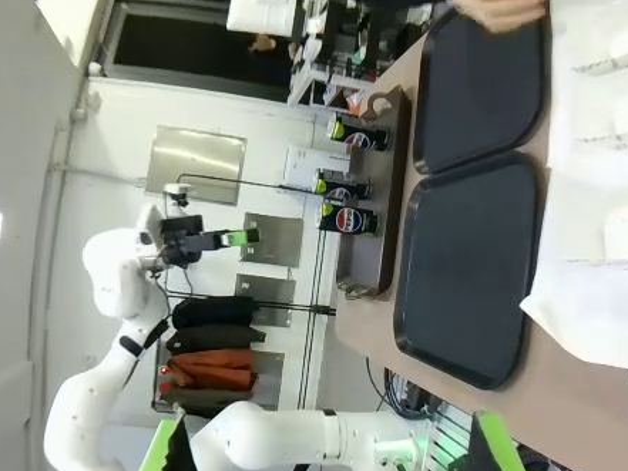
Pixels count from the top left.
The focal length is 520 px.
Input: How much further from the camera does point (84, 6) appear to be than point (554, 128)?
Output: 2.97 metres.
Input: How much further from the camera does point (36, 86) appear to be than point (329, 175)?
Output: 1.65 metres.
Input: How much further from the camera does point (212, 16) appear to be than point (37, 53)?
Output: 1.53 metres.
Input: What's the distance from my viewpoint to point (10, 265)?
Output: 2.73 metres.
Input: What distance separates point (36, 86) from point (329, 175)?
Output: 2.48 metres.
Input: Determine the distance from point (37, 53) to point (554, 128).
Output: 3.00 metres.
